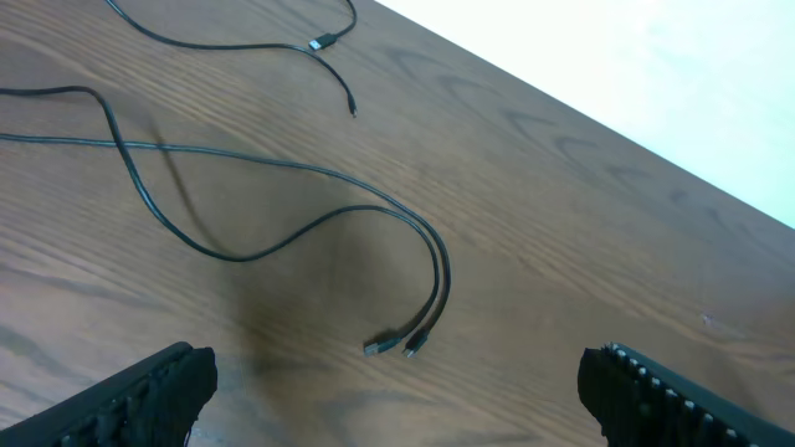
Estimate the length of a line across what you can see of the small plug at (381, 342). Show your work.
Real span: about 3.5 cm
Edges: (364, 351), (396, 335)
Span in the image = sqrt((396 - 364)^2 + (351 - 335)^2) = 36 px
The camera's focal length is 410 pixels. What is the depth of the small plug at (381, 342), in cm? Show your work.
Depth = focal length * real span / span in the image = 410 * 3.5 / 36 = 39.9 cm
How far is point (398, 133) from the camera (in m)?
0.511
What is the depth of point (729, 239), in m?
0.690
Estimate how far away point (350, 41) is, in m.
0.558
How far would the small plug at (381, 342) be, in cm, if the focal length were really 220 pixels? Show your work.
Depth = focal length * real span / span in the image = 220 * 3.5 / 36 = 21.4 cm
